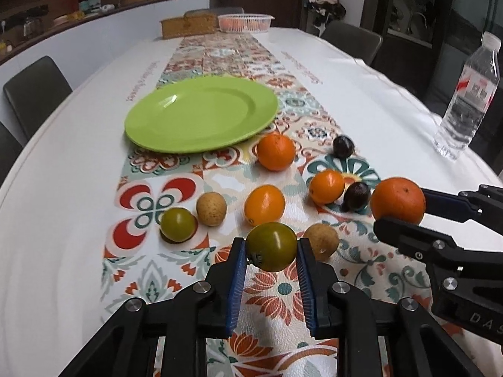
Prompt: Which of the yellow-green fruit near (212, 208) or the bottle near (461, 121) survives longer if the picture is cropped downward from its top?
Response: The yellow-green fruit.

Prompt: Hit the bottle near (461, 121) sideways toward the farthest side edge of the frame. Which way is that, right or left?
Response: Left.

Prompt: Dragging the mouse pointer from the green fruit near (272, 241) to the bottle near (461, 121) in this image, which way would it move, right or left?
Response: Right.

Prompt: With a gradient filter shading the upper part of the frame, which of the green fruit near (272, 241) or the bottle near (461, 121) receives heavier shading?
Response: The bottle.

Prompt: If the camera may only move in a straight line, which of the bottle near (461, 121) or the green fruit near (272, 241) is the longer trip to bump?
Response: The bottle.

